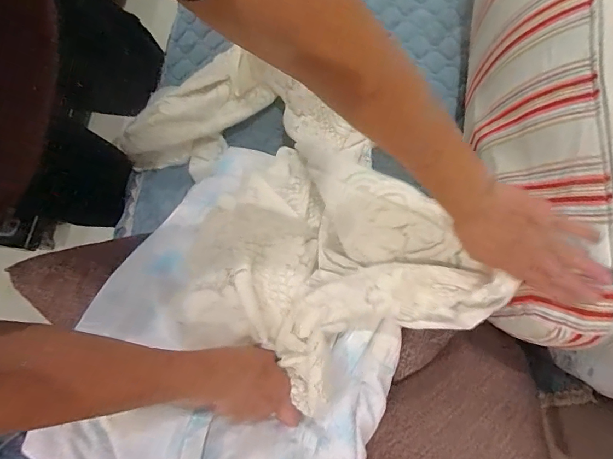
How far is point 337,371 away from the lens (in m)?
0.47

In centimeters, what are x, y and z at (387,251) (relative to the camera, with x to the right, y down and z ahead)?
(9.7, 2.6, 47.1)

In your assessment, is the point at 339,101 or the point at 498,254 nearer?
the point at 339,101

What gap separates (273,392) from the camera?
0.45m

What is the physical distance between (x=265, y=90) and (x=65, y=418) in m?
0.60

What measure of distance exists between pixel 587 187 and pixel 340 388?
35.7 centimetres

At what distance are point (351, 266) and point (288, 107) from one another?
0.39 meters

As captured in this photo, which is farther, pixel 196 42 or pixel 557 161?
pixel 196 42

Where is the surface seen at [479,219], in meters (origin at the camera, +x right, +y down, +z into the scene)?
(0.165, -0.009, 0.368)

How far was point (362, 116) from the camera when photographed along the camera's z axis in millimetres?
302

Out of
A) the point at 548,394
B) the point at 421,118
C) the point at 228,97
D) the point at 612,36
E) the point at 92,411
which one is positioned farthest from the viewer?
the point at 228,97

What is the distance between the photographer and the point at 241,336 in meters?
0.47

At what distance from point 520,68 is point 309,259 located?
0.39 m

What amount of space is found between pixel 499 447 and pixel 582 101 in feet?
1.33

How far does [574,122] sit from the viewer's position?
426mm

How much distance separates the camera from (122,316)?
483mm

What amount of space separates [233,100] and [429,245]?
50.2cm

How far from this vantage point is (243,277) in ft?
1.61

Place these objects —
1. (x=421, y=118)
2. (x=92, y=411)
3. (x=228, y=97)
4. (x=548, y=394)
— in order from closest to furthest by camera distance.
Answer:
(x=421, y=118) < (x=92, y=411) < (x=548, y=394) < (x=228, y=97)

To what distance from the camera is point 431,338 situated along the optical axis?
1.668 feet

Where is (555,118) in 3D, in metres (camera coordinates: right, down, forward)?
(0.298, -0.133, 0.450)

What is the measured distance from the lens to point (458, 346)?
1.691 feet

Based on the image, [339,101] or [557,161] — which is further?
[557,161]
